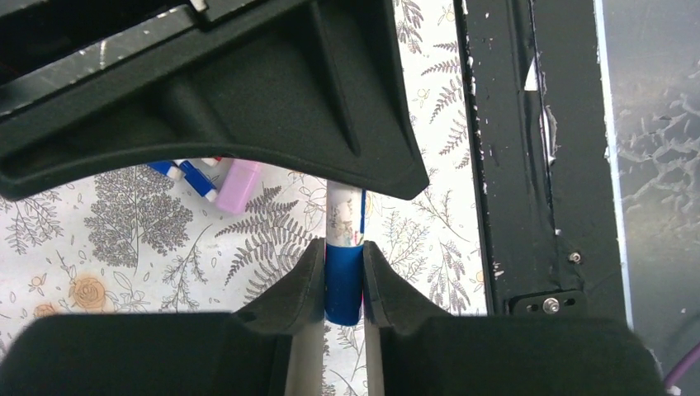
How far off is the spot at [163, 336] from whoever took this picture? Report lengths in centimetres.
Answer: Approximately 3.3 centimetres.
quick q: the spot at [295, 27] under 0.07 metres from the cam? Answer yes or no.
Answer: No.
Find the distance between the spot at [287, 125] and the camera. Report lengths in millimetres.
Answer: Approximately 101 millimetres.
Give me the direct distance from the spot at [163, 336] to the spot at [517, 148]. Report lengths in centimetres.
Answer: Approximately 33.8 centimetres.
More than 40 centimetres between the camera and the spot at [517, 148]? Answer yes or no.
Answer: No.
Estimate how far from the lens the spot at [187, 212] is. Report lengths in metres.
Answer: Approximately 0.306 metres.
